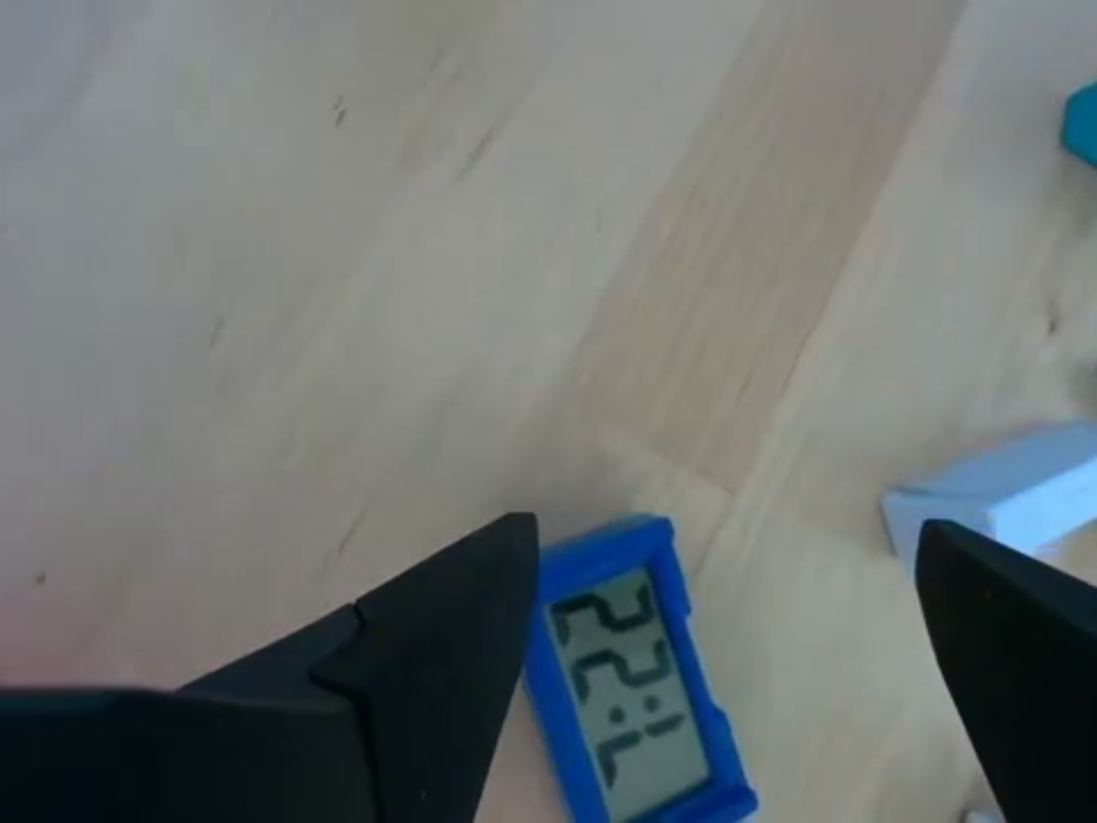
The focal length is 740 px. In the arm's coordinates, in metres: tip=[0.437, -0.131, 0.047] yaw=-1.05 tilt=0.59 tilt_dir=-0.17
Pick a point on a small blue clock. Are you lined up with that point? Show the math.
Small blue clock: at (629, 696)
Spot straight below the gripper: (633, 534)
Offset right in the image ≈ 0.001 m
Offset up in the image ≈ -0.032 m
Image right, in the arm's axes = (cos(yaw), sin(yaw)) = (cos(-1.05), sin(-1.05)) = (0.498, -0.867)
Image up, in the arm's axes = (-sin(yaw), cos(yaw)) = (0.867, 0.498)
Move = offset right × image right + offset up × image up = 0.001 × (0.498, -0.867) + (-0.032) × (0.867, 0.498) = (-0.027, -0.017) m
Goal = tip + move = (0.437, -0.131) + (-0.027, -0.017) = (0.410, -0.148) m
Length of the move = √((-0.027)² + (-0.017)²) = 0.032 m
Lined up (within 0.02 m)? 0.032 ≥ 0.02, so no
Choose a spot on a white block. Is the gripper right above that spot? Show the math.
White block: at (1038, 485)
Spot straight below the gripper: (633, 534)
Offset right in the image ≈ 0.088 m
Offset up in the image ≈ 0.009 m
Image right, in the arm's axes = (cos(yaw), sin(yaw)) = (cos(-1.05), sin(-1.05)) = (0.498, -0.867)
Image up, in the arm's axes = (-sin(yaw), cos(yaw)) = (0.867, 0.498)
Move = offset right × image right + offset up × image up = 0.088 × (0.498, -0.867) + 0.009 × (0.867, 0.498) = (0.052, -0.072) m
Goal = tip + move = (0.437, -0.131) + (0.052, -0.072) = (0.489, -0.203) m
Length of the move = √(0.052² + (-0.072)²) = 0.089 m
Lined up (within 0.02 m)? 0.089 ≥ 0.02, so no
